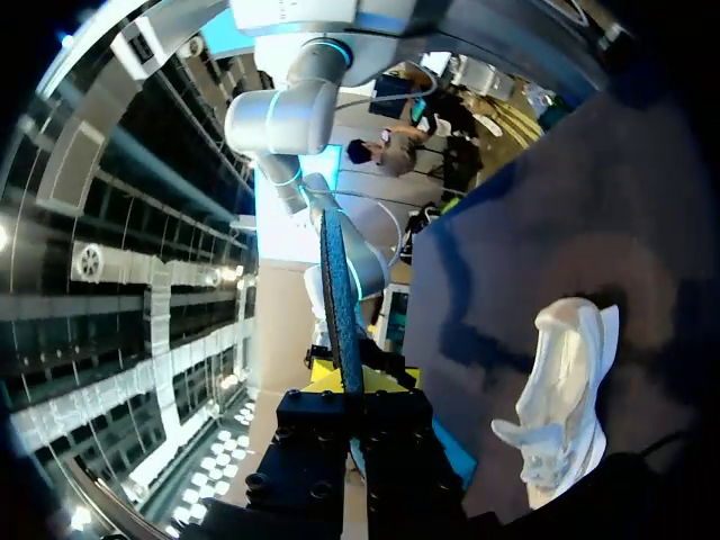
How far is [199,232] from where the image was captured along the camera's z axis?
520.7 cm

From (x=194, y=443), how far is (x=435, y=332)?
24.063ft

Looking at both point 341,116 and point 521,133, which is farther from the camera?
point 341,116

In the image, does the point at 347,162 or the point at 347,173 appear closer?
the point at 347,162

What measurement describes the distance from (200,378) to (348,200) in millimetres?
6383

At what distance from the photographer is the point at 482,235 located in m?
0.51

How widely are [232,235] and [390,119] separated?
6203mm

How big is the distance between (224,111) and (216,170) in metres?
1.72

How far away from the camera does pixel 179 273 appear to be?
13.818ft

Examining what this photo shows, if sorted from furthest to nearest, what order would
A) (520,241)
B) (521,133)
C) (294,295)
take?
1. (294,295)
2. (521,133)
3. (520,241)

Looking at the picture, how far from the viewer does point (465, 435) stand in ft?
1.35

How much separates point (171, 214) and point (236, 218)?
2.31m

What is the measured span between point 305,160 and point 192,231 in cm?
508.1

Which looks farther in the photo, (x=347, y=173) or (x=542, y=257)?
(x=347, y=173)

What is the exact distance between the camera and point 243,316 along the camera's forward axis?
7.18 m

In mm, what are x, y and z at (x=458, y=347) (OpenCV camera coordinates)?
(255, 182, 549)

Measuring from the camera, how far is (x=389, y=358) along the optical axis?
0.32 metres

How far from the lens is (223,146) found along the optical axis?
5.17m

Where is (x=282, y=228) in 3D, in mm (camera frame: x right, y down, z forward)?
(-607, -378, 1836)

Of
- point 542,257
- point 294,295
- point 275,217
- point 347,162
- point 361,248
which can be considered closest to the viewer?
point 542,257

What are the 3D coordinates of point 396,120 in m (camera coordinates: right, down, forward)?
(0.417, -1.672, 2.159)

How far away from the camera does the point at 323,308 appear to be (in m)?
0.46

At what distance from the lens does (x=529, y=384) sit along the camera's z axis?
19.9 cm
